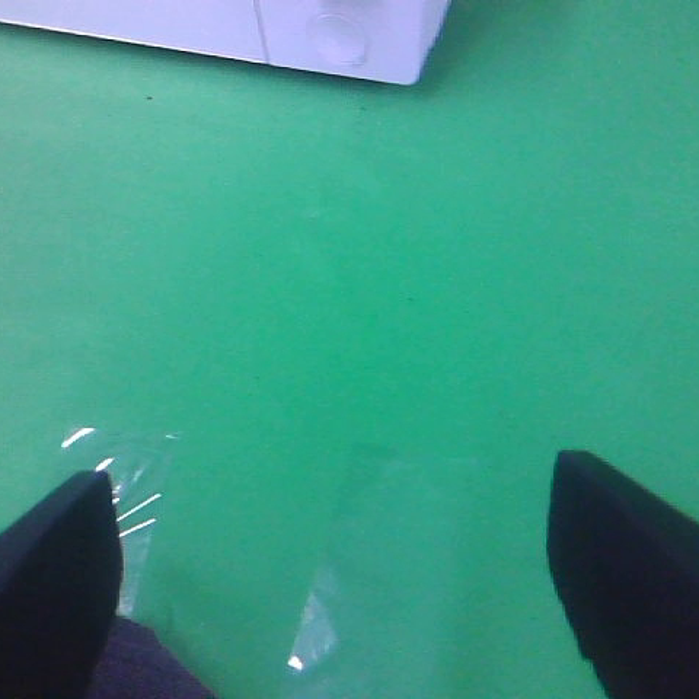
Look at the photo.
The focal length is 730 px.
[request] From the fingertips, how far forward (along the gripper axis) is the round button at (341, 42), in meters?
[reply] About 0.339 meters.
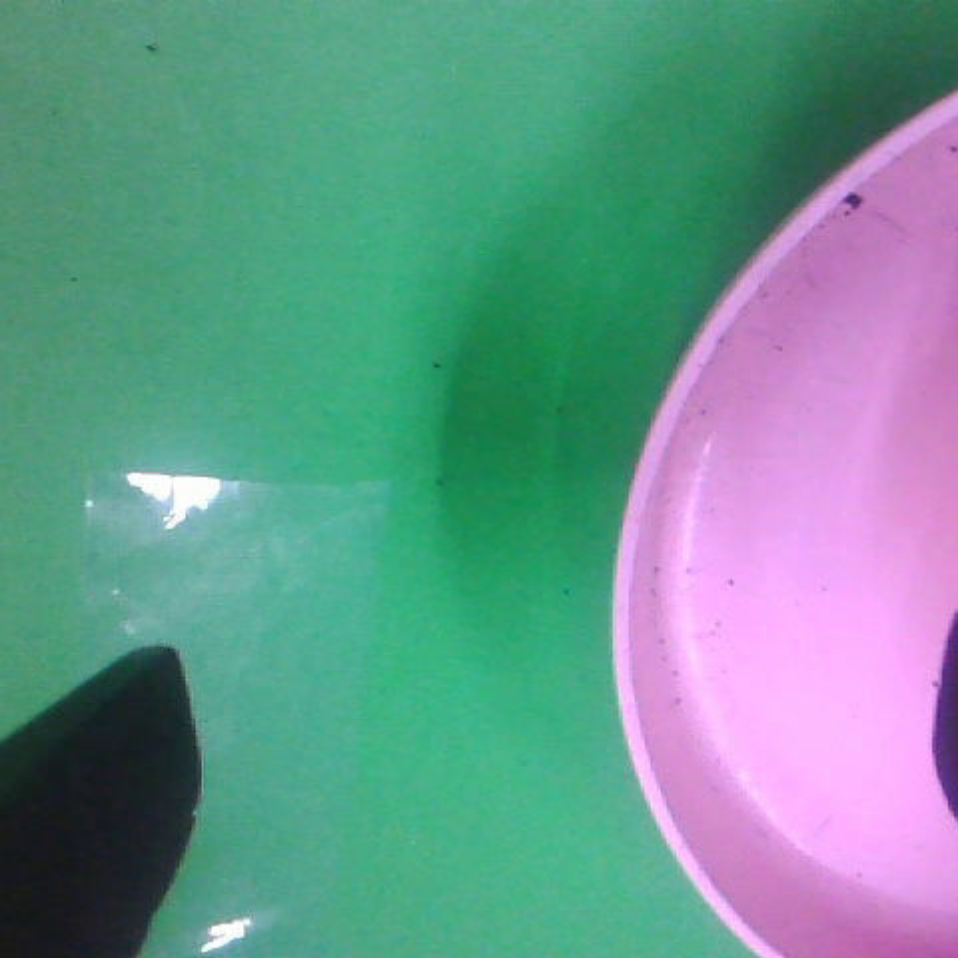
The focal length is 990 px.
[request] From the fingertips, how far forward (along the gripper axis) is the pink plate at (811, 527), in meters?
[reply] About 0.077 meters.
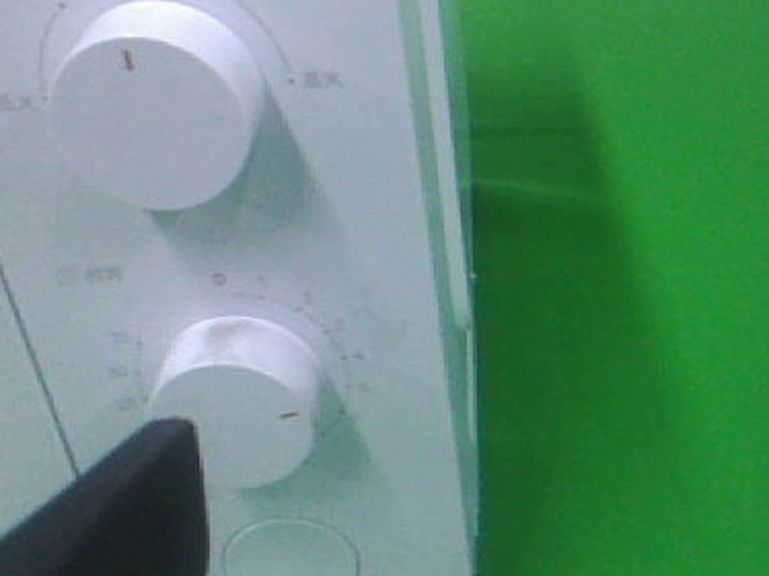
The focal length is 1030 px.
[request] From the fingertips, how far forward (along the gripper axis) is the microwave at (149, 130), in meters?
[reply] About 0.089 meters.
